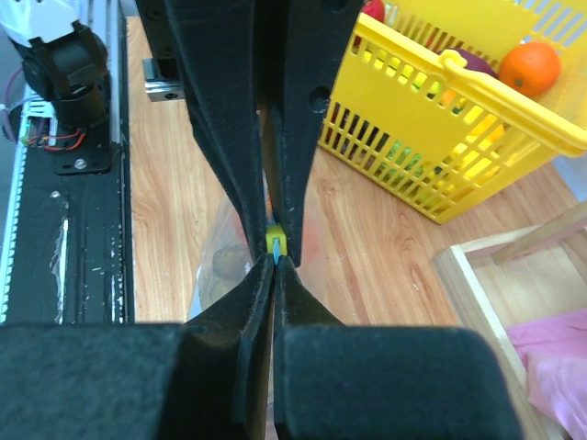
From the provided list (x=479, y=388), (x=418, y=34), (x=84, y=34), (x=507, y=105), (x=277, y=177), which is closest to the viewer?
(x=479, y=388)

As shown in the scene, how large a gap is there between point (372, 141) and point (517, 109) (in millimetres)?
192

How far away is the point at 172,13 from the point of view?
0.278 ft

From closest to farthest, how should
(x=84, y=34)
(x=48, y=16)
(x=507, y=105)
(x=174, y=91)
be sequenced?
(x=174, y=91)
(x=507, y=105)
(x=48, y=16)
(x=84, y=34)

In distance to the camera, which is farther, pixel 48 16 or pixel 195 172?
pixel 195 172

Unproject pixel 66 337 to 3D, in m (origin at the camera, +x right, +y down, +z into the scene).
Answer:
(-0.021, 0.011, 0.033)

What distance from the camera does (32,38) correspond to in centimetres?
36.3

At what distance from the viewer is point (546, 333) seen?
1.525ft

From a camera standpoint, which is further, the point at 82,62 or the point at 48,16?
the point at 82,62

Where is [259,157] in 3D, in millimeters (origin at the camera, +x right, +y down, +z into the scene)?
(-12, -23, 129)

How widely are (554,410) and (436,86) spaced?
0.314 meters

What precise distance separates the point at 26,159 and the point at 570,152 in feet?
2.042

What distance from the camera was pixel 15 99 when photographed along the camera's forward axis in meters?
0.511

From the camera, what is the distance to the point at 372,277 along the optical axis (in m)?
0.474

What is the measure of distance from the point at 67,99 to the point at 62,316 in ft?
0.866

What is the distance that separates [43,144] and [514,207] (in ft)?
2.326

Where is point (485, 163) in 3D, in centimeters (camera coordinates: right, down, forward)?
(21.3, -6.3, 39.5)

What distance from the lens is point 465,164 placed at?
414 millimetres

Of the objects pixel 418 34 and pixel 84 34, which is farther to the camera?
pixel 418 34

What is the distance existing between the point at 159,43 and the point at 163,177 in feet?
1.302

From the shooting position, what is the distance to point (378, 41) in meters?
0.352

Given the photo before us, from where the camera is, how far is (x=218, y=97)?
107mm

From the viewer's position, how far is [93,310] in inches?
15.67
